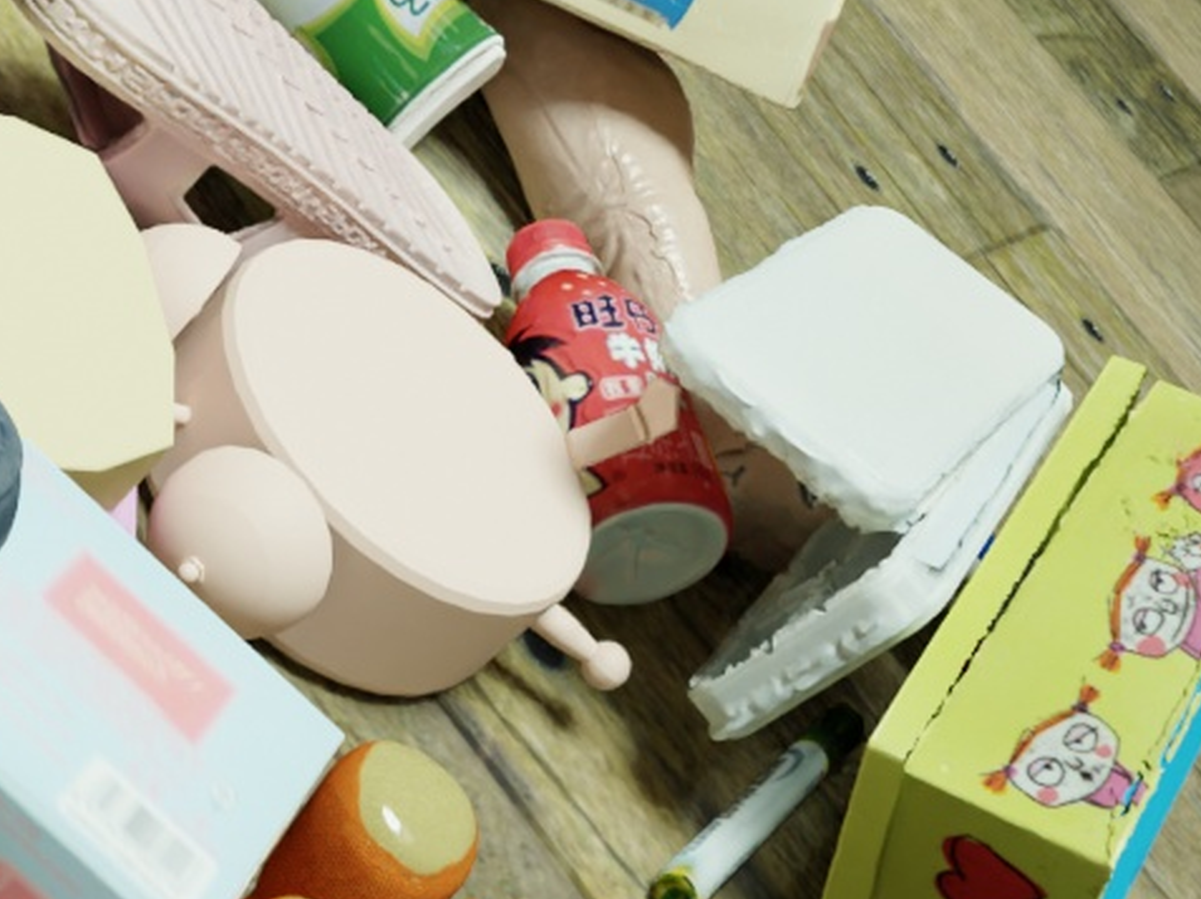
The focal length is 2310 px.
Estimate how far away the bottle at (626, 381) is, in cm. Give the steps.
Opposite edges: (554, 218), (658, 601)
Physical size: about 13.3 cm
Size in pixels = sqrt((658 - 554)^2 + (601 - 218)^2) = 397 px
Distance from the camera = focal length * physical size / size in pixels = 2310 * 13.3 / 397 = 77.4 cm
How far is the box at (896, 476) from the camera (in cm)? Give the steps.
Opposite edges: (853, 206), (853, 672)
Physical size: about 15.1 cm
Size in pixels = 672 - 206 = 466 px
Distance from the camera = focal length * physical size / size in pixels = 2310 * 15.1 / 466 = 74.9 cm
